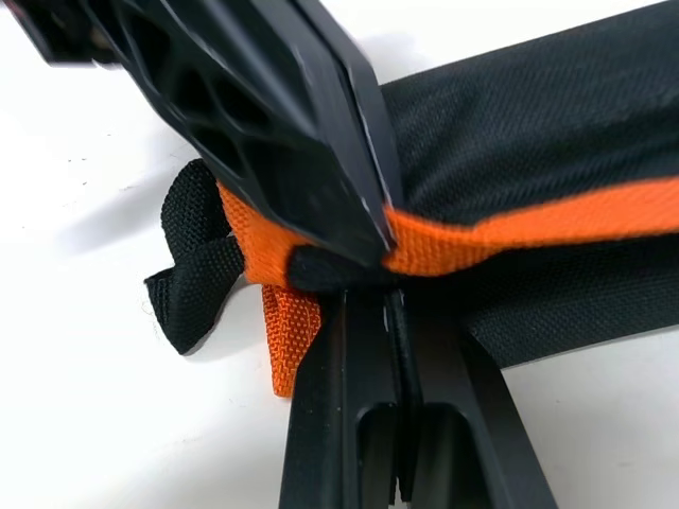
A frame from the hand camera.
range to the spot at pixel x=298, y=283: 9.3 cm
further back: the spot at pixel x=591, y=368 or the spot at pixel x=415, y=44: the spot at pixel x=415, y=44
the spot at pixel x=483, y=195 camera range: 8.5 cm
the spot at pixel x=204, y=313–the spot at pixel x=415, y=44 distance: 12.2 cm
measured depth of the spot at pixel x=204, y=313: 10.4 cm
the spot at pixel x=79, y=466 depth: 9.5 cm
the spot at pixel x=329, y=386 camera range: 6.3 cm
